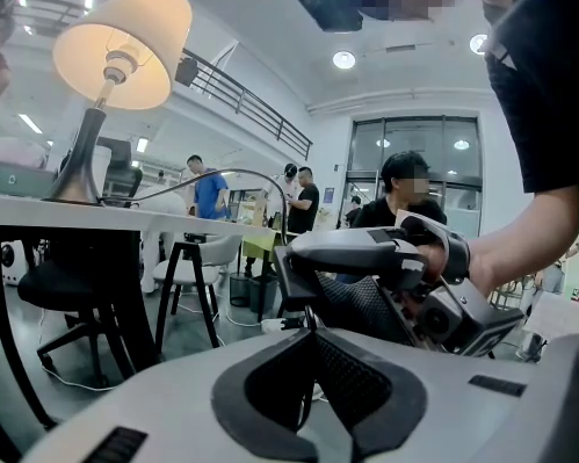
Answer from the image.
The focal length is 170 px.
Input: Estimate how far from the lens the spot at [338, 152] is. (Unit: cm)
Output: 467.7 centimeters.
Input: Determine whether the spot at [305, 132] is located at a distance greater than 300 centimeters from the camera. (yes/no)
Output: Yes.
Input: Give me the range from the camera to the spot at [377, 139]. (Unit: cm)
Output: 432.7 centimeters.
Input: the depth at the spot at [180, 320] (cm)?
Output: 108.9 centimeters.
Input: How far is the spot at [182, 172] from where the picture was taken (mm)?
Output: 3236 millimeters.
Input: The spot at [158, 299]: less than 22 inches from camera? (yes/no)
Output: No.
